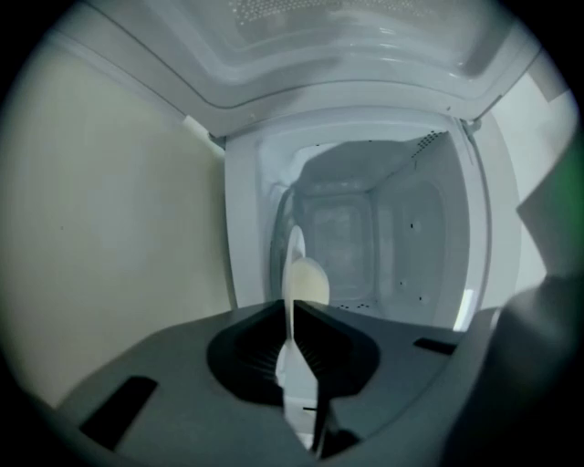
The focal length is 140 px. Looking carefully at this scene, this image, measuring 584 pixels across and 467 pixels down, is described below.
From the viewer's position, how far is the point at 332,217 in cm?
32.7

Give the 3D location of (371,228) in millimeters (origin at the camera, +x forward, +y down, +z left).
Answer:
(316, -11, -200)

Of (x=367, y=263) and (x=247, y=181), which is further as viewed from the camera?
(x=367, y=263)

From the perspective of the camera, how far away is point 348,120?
0.101 m

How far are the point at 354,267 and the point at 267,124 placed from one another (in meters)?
0.344

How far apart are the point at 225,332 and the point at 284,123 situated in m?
0.166

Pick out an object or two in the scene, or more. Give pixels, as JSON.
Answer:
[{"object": "food", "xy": [309, 280]}, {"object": "plate", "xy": [295, 244]}]

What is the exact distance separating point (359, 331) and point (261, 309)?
62mm

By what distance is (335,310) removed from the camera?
81 mm

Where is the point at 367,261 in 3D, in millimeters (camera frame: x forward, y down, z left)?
(324, 73, -193)

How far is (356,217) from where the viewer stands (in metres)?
0.320

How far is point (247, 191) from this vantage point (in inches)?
4.65

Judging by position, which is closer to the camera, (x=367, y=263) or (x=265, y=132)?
(x=265, y=132)

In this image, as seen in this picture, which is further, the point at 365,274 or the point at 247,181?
the point at 365,274

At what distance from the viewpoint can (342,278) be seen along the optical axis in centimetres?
33.4

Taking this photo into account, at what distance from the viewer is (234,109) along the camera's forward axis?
89 mm

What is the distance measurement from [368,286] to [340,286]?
75 mm

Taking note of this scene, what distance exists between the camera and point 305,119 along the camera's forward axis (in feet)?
0.351
